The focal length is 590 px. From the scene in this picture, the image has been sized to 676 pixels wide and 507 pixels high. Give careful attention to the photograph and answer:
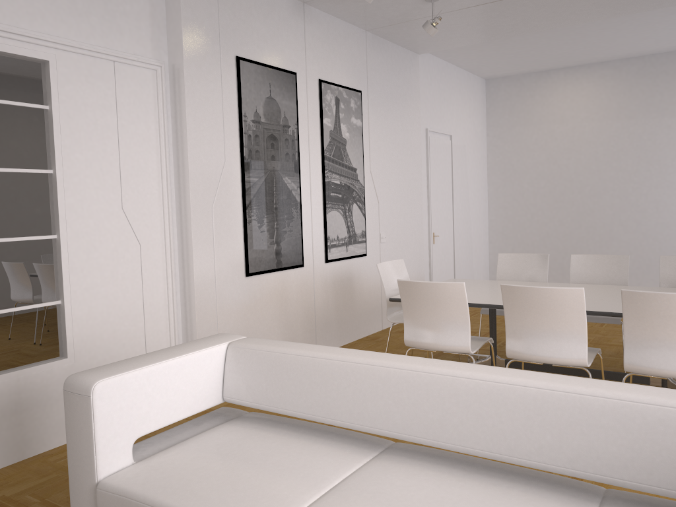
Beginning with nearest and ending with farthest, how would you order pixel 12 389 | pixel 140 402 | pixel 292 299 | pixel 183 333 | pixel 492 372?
pixel 492 372 → pixel 140 402 → pixel 12 389 → pixel 183 333 → pixel 292 299

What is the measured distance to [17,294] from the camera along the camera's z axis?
3.46 m

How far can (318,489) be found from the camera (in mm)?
1876

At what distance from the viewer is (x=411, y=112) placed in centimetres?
730

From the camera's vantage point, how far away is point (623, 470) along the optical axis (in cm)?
165

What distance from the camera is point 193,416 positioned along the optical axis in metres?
4.08

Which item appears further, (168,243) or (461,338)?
(168,243)

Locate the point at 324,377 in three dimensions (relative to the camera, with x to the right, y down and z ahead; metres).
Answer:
(-0.05, 0.52, 2.24)

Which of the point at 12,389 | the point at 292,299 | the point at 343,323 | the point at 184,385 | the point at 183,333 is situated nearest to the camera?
the point at 184,385

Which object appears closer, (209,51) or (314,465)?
(314,465)

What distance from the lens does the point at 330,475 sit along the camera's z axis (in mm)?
1967

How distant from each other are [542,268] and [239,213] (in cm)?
278

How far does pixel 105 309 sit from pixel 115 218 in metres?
0.61

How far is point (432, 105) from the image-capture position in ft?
26.9

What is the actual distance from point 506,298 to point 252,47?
9.56 ft

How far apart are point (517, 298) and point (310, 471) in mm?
1933

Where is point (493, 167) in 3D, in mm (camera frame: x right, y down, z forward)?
(2660, -1264, 10014)

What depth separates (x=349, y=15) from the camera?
5.84m

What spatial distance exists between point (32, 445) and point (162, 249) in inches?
59.4

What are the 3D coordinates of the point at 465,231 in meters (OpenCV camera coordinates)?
(2.02, -0.16, 9.26)

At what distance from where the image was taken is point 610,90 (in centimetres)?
894

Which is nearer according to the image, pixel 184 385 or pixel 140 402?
pixel 140 402

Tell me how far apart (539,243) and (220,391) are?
815 cm
